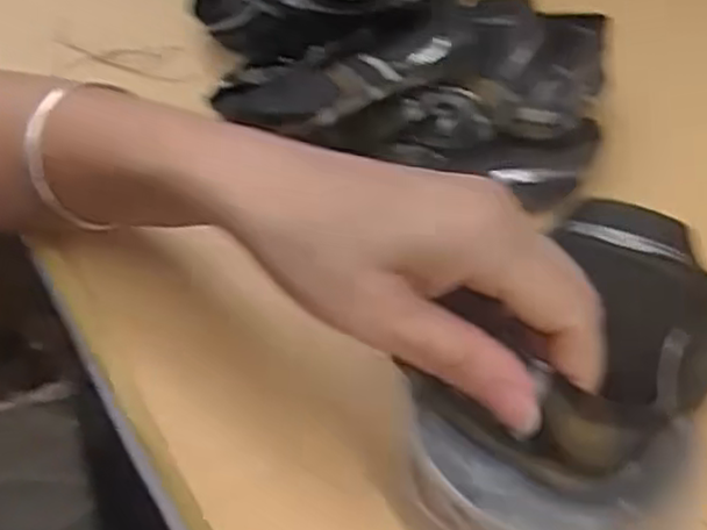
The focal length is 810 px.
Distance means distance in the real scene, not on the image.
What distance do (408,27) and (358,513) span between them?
0.872 feet

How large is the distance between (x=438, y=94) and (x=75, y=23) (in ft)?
0.897

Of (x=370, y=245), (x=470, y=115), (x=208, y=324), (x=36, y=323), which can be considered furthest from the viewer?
(x=36, y=323)

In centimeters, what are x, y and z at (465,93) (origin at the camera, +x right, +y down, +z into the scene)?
(5.8, -8.9, 41.4)

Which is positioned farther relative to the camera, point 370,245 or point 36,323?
point 36,323

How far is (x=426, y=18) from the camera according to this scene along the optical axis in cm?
44.6

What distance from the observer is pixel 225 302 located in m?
0.377

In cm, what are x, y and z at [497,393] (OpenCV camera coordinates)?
(4.5, 4.0, 25.4)

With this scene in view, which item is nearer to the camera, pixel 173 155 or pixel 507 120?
pixel 173 155

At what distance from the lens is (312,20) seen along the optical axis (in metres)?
0.467

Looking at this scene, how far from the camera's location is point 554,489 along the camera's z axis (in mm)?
259

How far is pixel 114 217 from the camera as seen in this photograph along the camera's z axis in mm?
345

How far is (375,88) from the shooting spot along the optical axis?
1.293 feet

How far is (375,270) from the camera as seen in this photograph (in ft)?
0.826

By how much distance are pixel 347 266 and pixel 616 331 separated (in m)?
0.164

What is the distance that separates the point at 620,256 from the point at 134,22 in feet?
1.164

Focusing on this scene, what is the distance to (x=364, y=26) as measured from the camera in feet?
1.492

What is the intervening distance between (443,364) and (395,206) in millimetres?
52

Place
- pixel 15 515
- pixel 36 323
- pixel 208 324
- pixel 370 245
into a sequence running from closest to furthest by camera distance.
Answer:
pixel 370 245, pixel 208 324, pixel 15 515, pixel 36 323

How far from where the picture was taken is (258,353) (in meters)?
0.359

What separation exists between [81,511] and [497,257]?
424 mm

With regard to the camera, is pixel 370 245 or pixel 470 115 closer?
pixel 370 245

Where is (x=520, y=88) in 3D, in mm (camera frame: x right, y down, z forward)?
(89, -94, 424)
